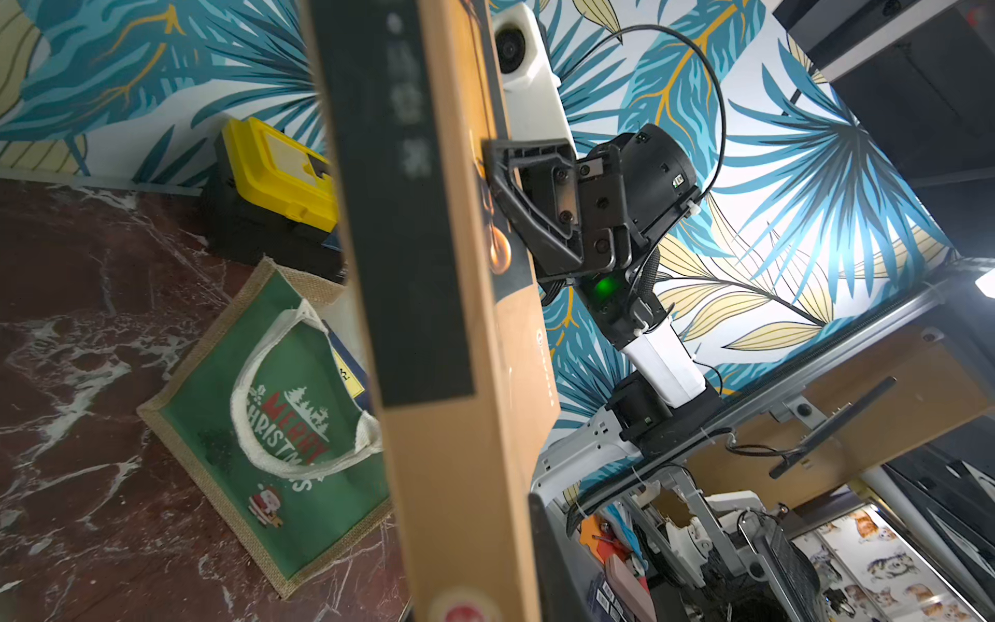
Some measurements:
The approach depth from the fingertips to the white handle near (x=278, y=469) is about 16.6 cm.
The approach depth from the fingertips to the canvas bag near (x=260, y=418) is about 20.8 cm.
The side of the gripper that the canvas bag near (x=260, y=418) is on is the left.
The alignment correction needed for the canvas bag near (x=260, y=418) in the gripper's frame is 24.1 cm left and 16.5 cm down.
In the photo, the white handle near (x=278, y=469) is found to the left of the gripper.
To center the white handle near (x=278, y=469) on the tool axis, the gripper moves 20.5 cm left and 18.5 cm down.
